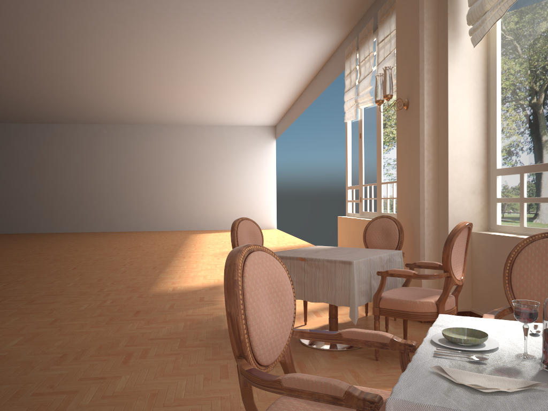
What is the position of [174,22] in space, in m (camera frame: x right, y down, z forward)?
(-1.62, -3.07, 7.71)

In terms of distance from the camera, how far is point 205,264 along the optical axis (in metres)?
8.13

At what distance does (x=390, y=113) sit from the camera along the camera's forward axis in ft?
20.3

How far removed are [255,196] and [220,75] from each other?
25.6 ft

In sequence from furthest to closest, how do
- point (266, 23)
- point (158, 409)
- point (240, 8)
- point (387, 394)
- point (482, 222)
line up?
point (266, 23) → point (240, 8) → point (482, 222) → point (158, 409) → point (387, 394)

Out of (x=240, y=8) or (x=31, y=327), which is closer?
(x=31, y=327)

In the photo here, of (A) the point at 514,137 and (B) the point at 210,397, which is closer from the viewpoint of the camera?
(B) the point at 210,397

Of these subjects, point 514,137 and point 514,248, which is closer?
point 514,248

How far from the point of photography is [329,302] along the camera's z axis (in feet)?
10.5

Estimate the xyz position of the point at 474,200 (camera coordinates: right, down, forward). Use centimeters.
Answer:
(167, -9, 396)

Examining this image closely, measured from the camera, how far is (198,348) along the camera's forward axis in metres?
3.48

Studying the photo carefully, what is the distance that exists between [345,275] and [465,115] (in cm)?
185

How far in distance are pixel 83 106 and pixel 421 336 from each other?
43.7ft

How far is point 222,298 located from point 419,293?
2570mm

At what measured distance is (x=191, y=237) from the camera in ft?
46.9

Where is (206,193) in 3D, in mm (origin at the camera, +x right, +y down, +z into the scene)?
(-2567, -660, 18135)

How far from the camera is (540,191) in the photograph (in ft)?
11.0

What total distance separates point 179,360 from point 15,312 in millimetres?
2420

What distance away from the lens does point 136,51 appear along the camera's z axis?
9.17m

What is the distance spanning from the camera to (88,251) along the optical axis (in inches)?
413

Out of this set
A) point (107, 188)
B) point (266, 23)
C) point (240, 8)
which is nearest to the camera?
point (240, 8)

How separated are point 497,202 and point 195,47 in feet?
22.4

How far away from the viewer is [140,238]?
14086 mm
